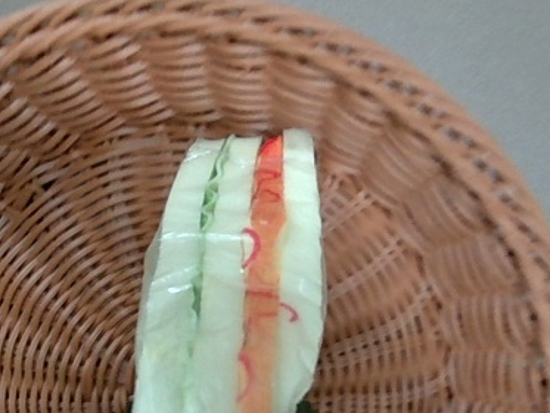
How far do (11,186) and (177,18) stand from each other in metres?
0.10

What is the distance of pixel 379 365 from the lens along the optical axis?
233 millimetres

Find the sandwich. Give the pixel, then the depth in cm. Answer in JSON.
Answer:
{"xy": [229, 344], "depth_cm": 14.4}

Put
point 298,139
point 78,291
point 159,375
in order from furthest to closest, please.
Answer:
point 78,291
point 298,139
point 159,375

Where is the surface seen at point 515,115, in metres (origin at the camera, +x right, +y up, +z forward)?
(0.099, 0.037, 0.241)

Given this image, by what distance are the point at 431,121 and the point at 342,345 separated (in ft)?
0.32

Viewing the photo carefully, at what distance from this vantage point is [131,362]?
23.7cm

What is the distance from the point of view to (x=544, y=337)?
0.627ft

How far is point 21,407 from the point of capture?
236 mm

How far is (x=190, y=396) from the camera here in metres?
0.14

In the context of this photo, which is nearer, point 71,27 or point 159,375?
point 159,375

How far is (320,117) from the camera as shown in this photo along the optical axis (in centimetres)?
21.3

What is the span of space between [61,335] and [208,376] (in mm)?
124

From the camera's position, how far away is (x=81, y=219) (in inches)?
9.28

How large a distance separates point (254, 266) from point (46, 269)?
122 millimetres

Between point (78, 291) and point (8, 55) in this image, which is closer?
point (8, 55)

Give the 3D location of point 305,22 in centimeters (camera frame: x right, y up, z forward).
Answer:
(1.0, 5.9, 18.9)

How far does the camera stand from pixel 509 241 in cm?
19.1
